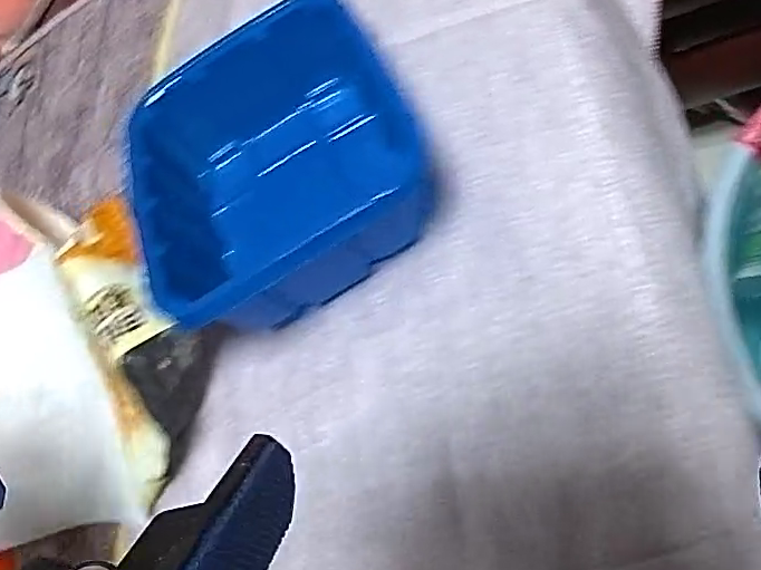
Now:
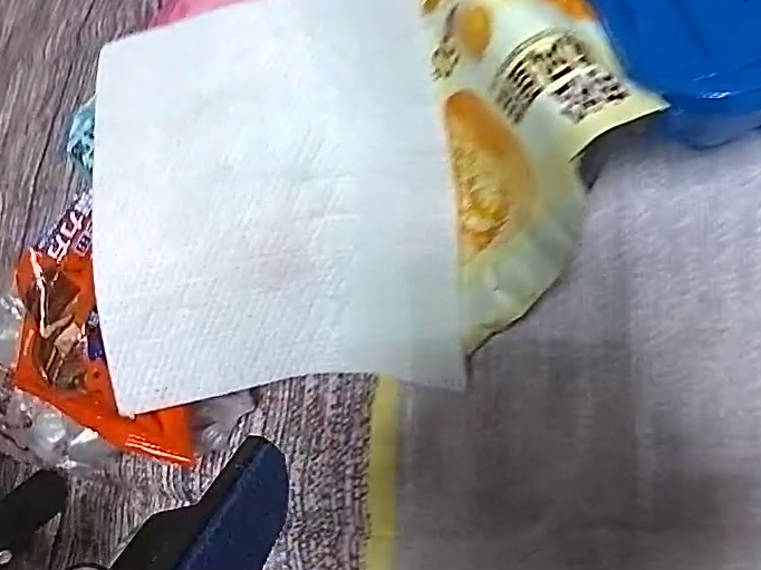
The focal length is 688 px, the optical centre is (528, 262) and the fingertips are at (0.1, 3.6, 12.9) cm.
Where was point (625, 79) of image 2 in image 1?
[147, 311]
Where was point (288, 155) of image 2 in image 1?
[30, 381]
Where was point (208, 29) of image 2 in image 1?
out of view
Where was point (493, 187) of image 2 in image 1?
[122, 391]
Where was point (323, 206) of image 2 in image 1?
[56, 412]
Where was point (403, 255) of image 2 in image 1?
[100, 440]
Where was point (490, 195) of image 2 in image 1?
[127, 395]
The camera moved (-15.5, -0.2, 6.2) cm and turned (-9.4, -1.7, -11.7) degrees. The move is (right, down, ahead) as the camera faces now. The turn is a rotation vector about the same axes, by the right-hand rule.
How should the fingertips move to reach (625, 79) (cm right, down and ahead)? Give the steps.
In image 1: (147, 311)
Lens distortion: too large to triangulate
Depth by eye ≈ 16.5 cm
Right of the camera = (x - centre x) × depth / focal length = (625 - 528) × 16.5 / 688 = 2.3 cm
Down from the camera = (y - centre y) × depth / focal length = (79 - 262) × 16.5 / 688 = -4.4 cm
From the fingertips = (right, down, depth) - fingertips = (2.3, -4.4, 16.5) - (0.1, 3.6, 12.9) = (2.2, -8.0, 3.6) cm
Between the fingers? no
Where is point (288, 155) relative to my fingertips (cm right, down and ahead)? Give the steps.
In image 1: (30, 381)
Lens distortion: too large to triangulate
Depth by eye ≈ 20.5 cm
Right of the camera ≈ -7.5 cm
Down from the camera ≈ -3.3 cm
From the fingertips = (right, down, depth) - fingertips = (-7.5, -3.3, 20.5) - (0.1, 3.6, 12.9) = (-7.6, -6.9, 7.6) cm
Between the fingers? no
